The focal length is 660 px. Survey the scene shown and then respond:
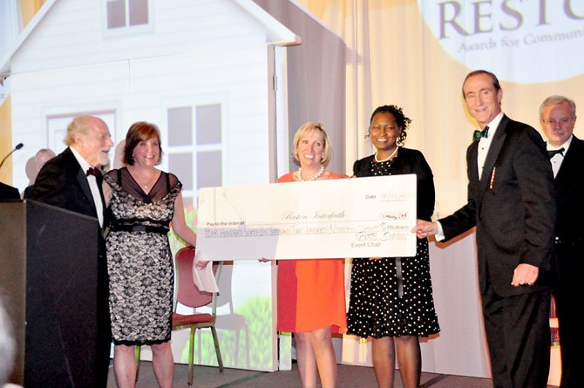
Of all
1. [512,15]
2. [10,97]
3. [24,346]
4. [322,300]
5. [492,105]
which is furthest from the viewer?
[10,97]

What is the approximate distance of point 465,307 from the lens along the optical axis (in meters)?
5.36

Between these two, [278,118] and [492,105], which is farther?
[278,118]

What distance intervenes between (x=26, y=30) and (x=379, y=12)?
3463mm

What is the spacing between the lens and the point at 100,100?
6.24m

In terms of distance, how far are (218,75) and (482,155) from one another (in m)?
3.33

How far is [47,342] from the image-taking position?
1483 mm

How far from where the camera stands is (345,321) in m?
3.94

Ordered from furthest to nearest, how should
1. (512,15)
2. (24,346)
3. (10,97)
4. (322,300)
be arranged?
(10,97)
(512,15)
(322,300)
(24,346)

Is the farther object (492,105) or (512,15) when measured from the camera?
(512,15)

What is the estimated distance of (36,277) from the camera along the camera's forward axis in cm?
143

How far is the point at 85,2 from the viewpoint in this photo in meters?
6.40

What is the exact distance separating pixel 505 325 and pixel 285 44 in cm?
344

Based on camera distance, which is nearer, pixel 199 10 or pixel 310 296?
pixel 310 296

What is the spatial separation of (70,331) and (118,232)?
2348 millimetres

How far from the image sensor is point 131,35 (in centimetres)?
619

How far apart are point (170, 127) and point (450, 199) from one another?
2582 millimetres

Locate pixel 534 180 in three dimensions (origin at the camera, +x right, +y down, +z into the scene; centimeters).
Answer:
(103, -6, 279)

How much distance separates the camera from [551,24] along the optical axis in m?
5.11

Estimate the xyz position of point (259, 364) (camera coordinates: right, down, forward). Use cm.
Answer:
(-28, 146, 562)

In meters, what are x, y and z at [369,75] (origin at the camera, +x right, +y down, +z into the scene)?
(0.67, -1.04, 5.76)

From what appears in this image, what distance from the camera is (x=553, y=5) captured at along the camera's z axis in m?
5.09

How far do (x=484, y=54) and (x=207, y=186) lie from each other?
261 centimetres
